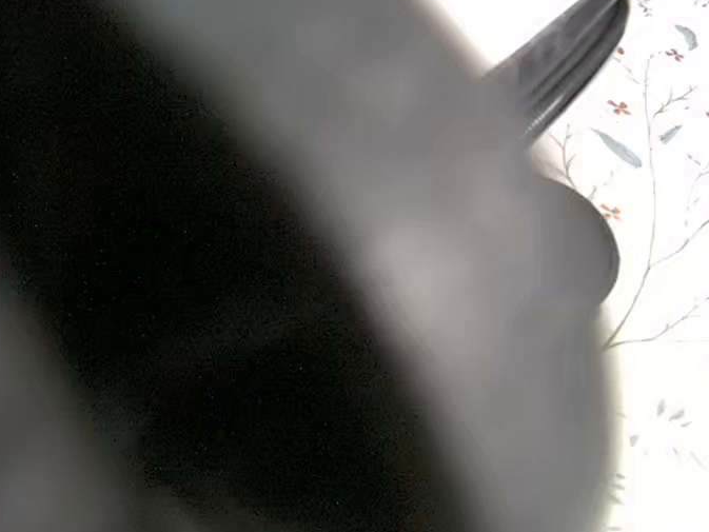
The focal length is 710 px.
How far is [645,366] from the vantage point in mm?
327

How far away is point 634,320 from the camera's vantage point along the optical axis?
13.50 inches

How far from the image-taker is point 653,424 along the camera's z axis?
1.009 ft

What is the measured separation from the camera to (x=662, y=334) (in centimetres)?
34.4

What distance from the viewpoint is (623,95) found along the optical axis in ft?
1.521

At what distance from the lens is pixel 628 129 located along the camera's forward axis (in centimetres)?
44.1

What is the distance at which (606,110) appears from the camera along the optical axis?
447 mm

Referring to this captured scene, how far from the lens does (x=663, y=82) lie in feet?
1.596

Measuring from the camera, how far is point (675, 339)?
0.344 meters
